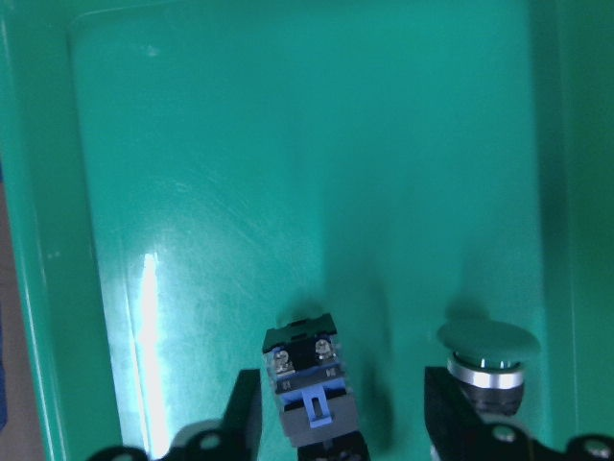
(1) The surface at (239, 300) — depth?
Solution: Maybe 203 mm.
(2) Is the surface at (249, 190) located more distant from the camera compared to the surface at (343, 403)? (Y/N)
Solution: Y.
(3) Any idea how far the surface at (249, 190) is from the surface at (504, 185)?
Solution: Roughly 111 mm in a straight line.
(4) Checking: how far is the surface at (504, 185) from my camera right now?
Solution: 193 mm, roughly.
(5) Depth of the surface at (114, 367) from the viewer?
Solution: About 208 mm.
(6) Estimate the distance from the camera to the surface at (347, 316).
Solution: 201 mm or so.
